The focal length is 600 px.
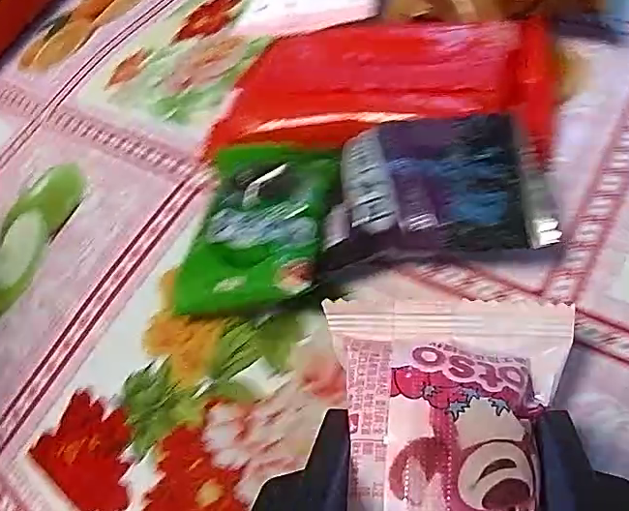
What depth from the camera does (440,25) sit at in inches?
7.35

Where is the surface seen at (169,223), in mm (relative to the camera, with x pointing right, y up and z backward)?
(-48, 11, -192)

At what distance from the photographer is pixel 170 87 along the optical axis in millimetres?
240

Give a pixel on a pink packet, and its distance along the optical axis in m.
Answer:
[452,456], 0.101 m

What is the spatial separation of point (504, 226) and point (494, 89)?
49mm

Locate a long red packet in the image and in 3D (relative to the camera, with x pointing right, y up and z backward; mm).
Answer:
(384, 74), at (20, 57, -179)

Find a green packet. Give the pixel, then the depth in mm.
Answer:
(254, 238), 155 mm

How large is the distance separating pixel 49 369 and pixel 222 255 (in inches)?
2.79

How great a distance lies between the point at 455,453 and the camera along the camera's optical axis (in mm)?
101

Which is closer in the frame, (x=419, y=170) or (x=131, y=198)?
(x=419, y=170)

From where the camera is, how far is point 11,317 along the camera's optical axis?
0.192 metres

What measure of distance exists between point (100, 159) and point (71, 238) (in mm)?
39

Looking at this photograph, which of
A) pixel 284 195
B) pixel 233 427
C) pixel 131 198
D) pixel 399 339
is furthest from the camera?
pixel 131 198

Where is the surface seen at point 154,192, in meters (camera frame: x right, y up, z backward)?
(-0.057, 0.022, -0.204)

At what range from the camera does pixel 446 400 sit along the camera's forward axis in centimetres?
10.8

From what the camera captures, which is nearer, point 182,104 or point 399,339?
point 399,339

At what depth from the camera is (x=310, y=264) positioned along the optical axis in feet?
0.483

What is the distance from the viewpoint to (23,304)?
0.193 metres

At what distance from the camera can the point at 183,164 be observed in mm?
207

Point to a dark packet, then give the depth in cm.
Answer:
(452, 185), 14.6 cm

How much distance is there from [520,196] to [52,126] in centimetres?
21.6
